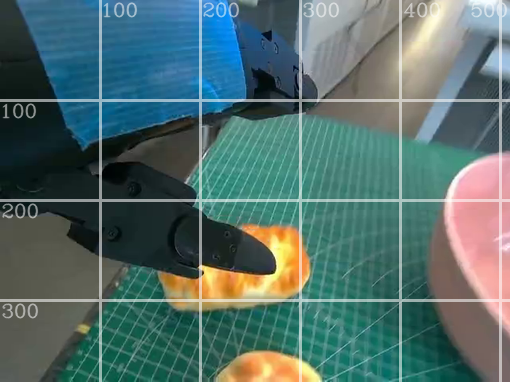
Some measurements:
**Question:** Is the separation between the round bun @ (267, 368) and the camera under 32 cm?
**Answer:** Yes

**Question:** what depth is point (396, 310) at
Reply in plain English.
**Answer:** Relative to the camera, point (396, 310) sits at a depth of 25.1 cm.

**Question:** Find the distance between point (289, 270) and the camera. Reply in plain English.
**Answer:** The distance between the lens and point (289, 270) is 23.1 cm.

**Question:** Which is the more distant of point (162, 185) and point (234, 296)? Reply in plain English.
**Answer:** Of point (162, 185) and point (234, 296), the more distant from the viewpoint is point (234, 296).

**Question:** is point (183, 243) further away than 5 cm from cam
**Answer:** Yes

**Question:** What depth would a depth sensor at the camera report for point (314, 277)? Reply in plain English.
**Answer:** The image puts point (314, 277) at a depth of 26.6 cm.

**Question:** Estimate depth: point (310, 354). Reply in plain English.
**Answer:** From the viewpoint of this photo, point (310, 354) is 22.3 cm away.

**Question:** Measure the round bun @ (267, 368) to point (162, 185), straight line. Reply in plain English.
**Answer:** The round bun @ (267, 368) and point (162, 185) sit about 13.4 cm from each other.

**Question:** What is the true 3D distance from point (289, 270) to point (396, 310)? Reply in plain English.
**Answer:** The vector from point (289, 270) to point (396, 310) has a length of 9.8 cm.

